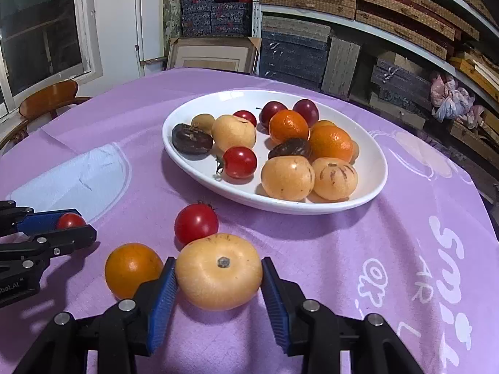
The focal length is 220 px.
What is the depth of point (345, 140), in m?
0.186
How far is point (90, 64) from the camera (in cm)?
99.8
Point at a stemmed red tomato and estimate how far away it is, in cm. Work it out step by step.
Pixel: (196, 223)
Edge pixels: (174, 230), (215, 214)
Apparent size = √((215 - 174)² + (230 - 214)²) = 44 px
Actual size ≈ 3.1 cm
Distance = focal length · actual size / apparent size = 220 · 3.1 / 44 = 15.5 cm
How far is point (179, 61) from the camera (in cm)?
126.3
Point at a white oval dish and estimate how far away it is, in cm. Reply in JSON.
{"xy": [373, 172], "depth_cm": 19.5}
